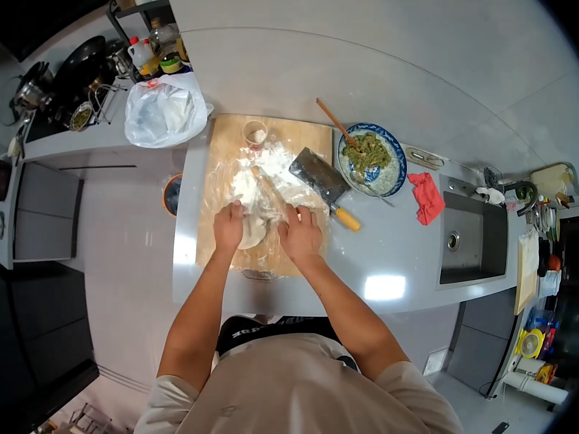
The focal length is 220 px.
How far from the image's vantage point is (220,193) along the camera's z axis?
589 mm

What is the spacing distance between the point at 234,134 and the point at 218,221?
274 millimetres

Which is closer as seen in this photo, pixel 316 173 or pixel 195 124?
pixel 195 124

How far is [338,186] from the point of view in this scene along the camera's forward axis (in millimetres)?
628

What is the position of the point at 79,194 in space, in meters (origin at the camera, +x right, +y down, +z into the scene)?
(-1.655, -0.188, 1.159)

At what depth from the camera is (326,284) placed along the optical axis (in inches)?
17.78

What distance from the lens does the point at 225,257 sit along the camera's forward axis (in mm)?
456

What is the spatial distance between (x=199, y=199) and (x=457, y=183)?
0.985m

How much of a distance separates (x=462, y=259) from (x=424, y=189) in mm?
659

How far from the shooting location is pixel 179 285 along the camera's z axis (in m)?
0.555

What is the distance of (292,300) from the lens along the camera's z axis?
0.646 m

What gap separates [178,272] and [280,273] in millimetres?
296

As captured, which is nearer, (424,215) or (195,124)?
(195,124)

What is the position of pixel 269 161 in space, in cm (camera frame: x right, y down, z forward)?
(-5.5, -15.9, 61.7)

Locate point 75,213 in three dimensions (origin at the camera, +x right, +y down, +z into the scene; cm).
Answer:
(-171.4, -3.4, 116.3)

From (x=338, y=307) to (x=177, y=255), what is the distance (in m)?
0.459

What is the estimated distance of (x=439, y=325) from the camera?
1.644 m

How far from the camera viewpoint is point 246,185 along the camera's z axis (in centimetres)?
59.2

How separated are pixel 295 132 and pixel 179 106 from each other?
35.6 cm

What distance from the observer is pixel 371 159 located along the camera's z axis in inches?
25.24

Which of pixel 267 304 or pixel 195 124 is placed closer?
pixel 195 124
